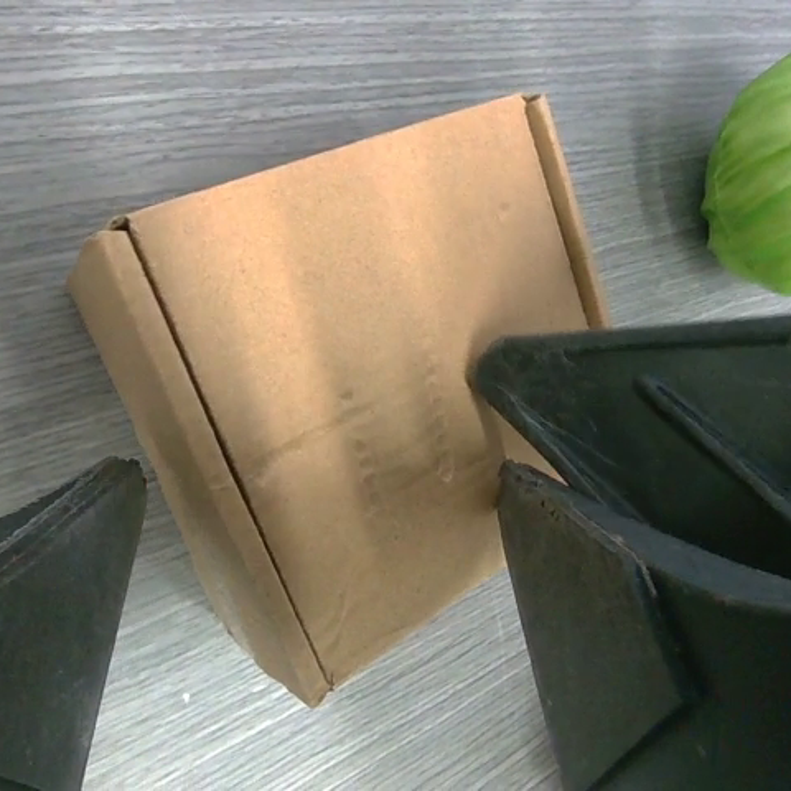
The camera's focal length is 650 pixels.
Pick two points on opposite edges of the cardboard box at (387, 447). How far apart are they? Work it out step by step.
Actual span ≈ 9.7 cm
Edges: (297, 162), (439, 608)
Apparent span = √((439 - 297)² + (608 - 162)²) = 468 px
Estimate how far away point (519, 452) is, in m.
0.150
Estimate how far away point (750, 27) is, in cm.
29.2
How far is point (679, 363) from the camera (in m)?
0.113
